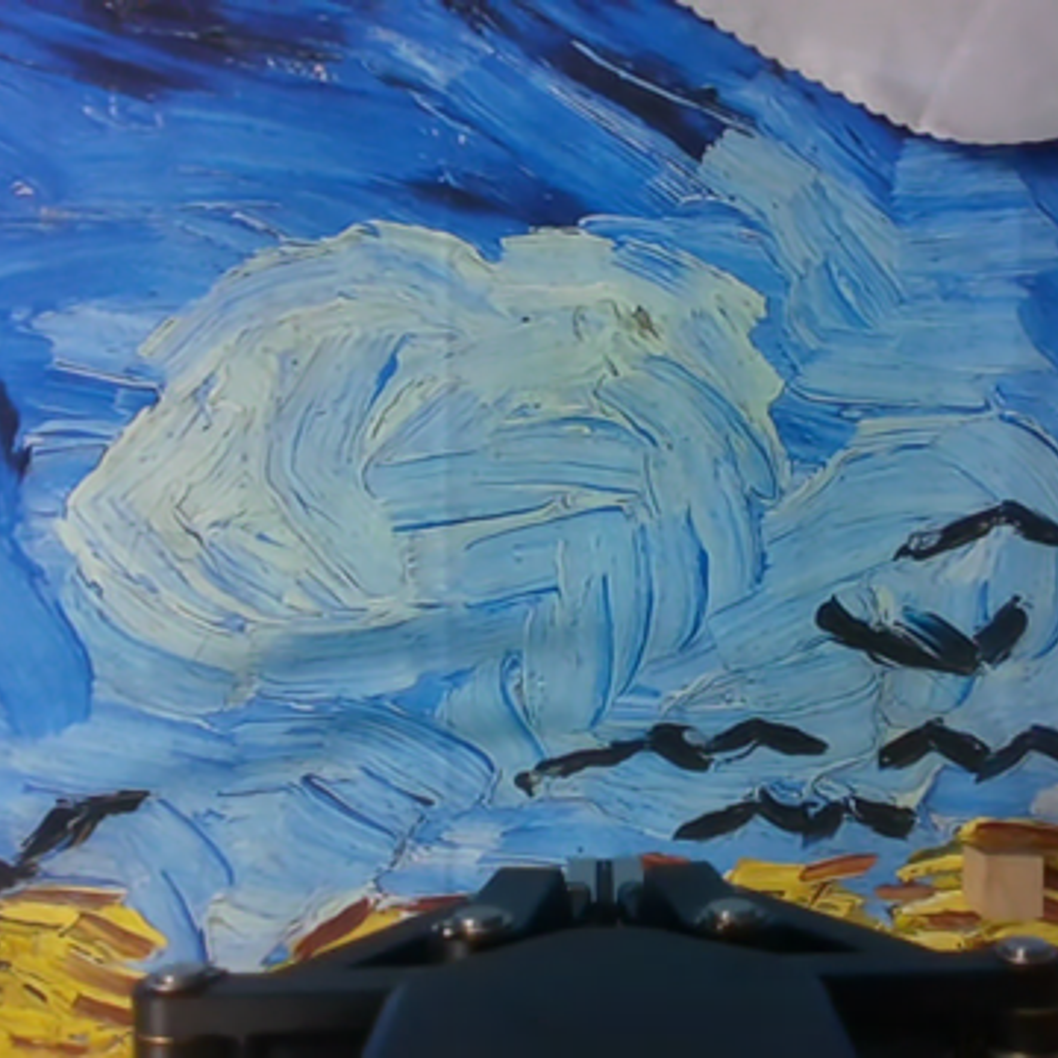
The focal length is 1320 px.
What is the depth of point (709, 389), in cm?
43.4
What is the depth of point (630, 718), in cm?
42.5
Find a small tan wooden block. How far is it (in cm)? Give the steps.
Location: (1003, 877)
Edges: (961, 883), (1040, 888)
Apparent size = √((1040 - 961)² + (888 - 883)²) = 79 px
Physical size ≈ 2.4 cm
Depth = focal length · physical size / apparent size = 1320 · 2.4 / 79 = 40.1 cm
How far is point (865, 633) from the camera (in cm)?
43.8
